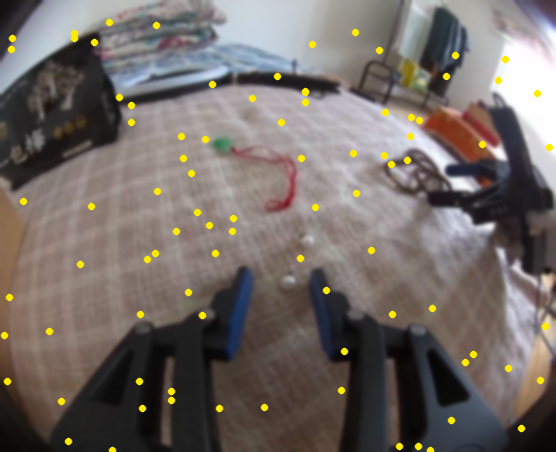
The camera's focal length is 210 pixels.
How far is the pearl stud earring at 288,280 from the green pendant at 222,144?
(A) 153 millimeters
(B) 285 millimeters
A
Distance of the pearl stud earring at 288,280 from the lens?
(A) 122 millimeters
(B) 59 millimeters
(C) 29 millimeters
A
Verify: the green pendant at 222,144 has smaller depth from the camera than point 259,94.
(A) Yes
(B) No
A
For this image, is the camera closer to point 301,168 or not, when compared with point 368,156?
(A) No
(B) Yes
B
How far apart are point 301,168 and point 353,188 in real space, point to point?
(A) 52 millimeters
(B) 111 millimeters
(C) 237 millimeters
A
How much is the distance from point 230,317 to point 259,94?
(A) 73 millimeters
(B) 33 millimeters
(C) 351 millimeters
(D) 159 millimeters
C
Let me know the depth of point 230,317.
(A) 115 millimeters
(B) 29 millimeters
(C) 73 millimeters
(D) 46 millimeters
C
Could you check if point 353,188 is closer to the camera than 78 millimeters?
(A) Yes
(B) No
B
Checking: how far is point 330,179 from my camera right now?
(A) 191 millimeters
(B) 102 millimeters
A
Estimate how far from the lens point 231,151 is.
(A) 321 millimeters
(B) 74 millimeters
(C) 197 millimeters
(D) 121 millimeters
C
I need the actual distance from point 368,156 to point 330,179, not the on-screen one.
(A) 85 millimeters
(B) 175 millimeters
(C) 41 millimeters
A
